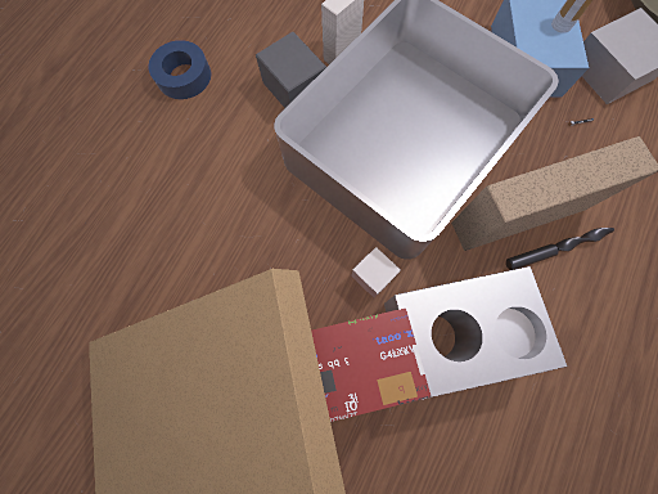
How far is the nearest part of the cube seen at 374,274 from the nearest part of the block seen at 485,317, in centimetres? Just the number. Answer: 1.0
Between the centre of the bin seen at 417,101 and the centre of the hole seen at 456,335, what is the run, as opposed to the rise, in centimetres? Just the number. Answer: 19.8
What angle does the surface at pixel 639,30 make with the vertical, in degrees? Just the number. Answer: 90
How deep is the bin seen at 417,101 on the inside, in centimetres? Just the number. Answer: 5.6
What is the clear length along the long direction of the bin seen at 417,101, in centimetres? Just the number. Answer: 19.7
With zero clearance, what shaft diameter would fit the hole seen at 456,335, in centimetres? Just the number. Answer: 3.7
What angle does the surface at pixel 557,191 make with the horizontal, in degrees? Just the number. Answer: 0
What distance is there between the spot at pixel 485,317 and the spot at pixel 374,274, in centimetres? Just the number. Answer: 9.0
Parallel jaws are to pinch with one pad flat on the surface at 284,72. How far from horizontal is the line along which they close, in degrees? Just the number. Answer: 89
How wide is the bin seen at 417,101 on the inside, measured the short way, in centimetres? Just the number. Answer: 16.0
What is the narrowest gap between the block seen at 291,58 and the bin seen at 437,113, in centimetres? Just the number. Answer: 1.3
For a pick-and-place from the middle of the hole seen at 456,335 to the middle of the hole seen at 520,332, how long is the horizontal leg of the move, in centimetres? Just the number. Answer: 4.6
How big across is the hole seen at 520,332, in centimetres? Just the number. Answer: 3.7
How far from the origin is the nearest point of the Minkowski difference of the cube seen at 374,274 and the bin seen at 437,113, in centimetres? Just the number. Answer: 1.4
